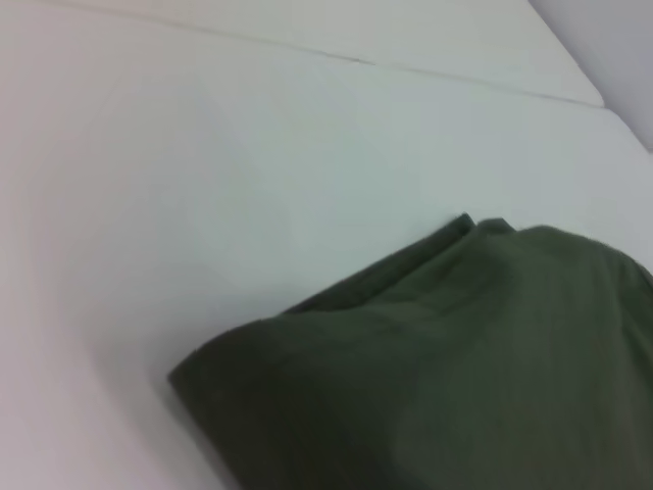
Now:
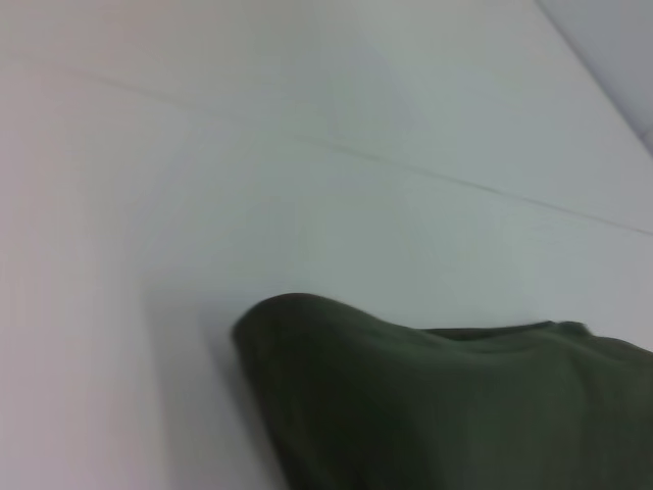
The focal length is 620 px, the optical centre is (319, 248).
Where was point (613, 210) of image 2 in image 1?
[503, 77]
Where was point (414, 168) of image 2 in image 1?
[278, 44]
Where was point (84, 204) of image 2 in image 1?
out of view
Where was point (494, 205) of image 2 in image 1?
[373, 80]
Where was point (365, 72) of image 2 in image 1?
out of view
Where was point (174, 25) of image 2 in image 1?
out of view
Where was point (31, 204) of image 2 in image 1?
out of view
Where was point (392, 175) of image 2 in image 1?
[251, 52]
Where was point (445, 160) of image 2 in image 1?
[316, 32]
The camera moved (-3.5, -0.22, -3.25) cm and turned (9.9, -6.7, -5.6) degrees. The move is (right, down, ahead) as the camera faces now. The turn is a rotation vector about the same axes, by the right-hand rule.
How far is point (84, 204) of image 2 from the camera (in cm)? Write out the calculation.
Match in image 1: out of view, so can't triangulate
Depth by eye ≈ 24.6 cm
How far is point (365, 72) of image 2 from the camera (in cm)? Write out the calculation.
Match in image 1: out of view, so can't triangulate
Depth by eye ≈ 47.2 cm
